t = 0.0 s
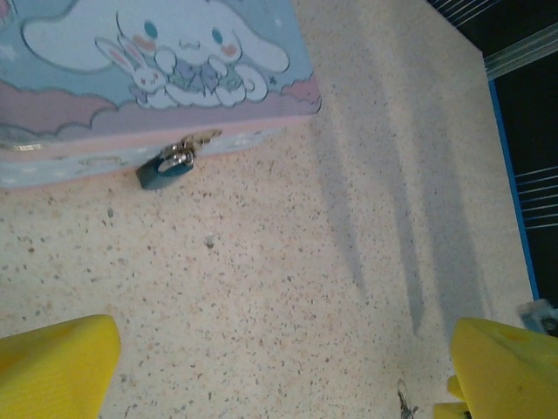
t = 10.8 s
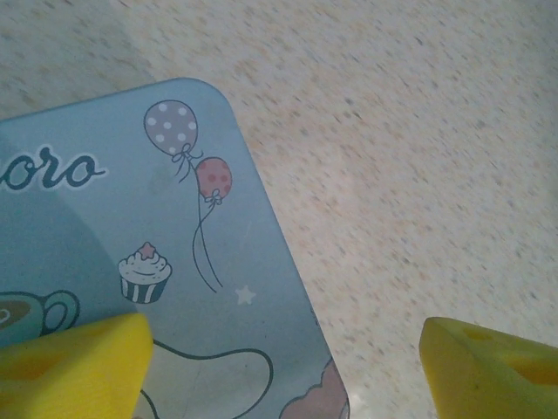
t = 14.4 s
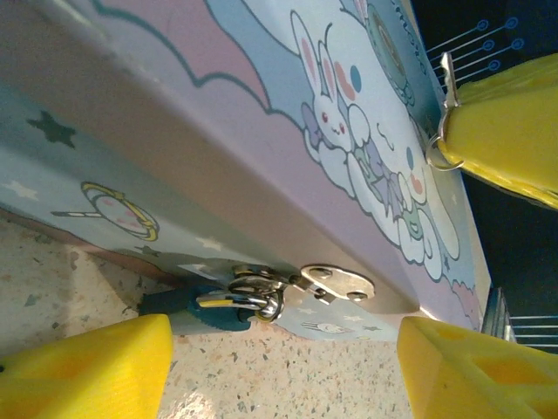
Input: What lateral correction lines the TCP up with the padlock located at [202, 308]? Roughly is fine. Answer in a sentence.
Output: To line the gripper up with the padlock located at [202, 308], it needs to move 2 cm left.
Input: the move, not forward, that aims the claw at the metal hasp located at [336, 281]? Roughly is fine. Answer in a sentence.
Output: The end effector points straight at the metal hasp located at [336, 281] after shifting 1 cm right and 2 cm up.
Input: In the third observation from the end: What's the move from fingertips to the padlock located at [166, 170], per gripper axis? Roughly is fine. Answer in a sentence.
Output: Reaching the padlock located at [166, 170] means the fingers travel 7 cm left, 1 cm up and 11 cm forward.
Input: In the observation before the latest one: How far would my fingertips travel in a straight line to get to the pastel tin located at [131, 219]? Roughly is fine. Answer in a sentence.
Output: From the end effector fingertips to the pastel tin located at [131, 219] it is 5 cm.
